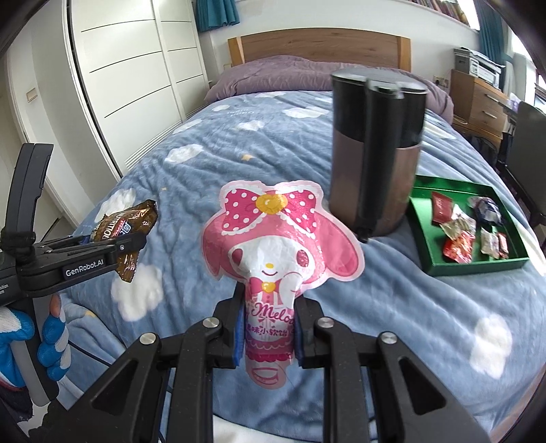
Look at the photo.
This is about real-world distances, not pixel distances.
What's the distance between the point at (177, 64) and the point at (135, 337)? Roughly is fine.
175 centimeters
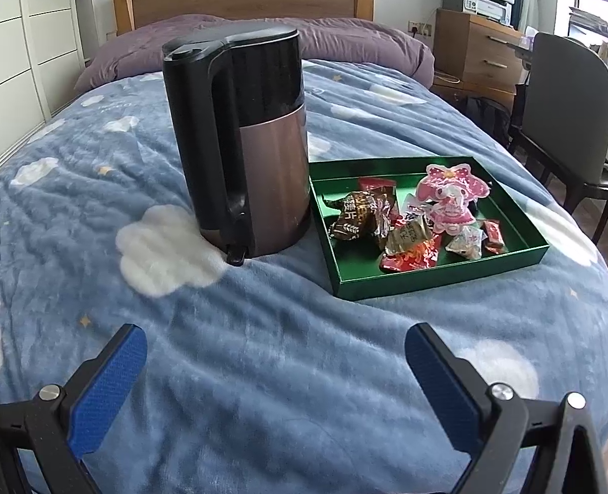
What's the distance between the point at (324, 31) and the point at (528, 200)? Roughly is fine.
110 centimeters
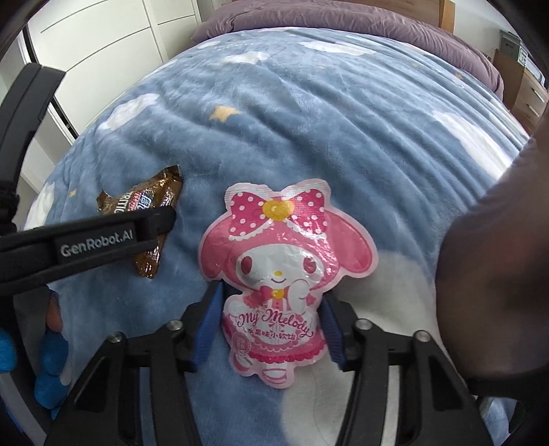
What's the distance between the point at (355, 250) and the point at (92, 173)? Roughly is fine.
30 centimeters
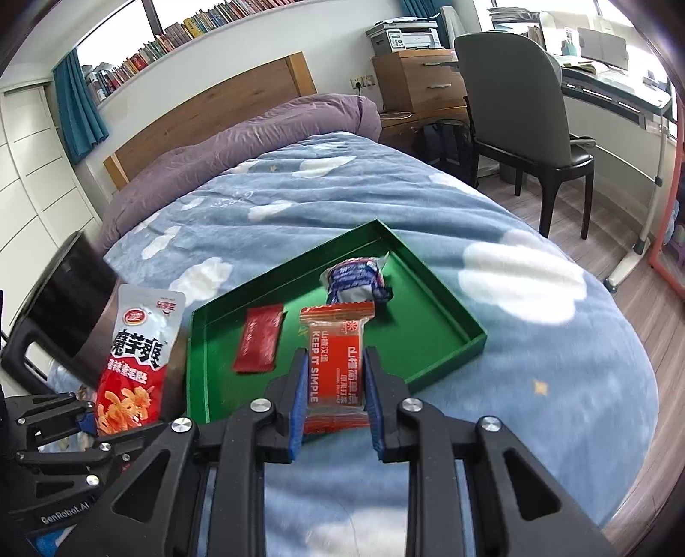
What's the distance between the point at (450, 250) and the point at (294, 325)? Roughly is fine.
21 centimeters
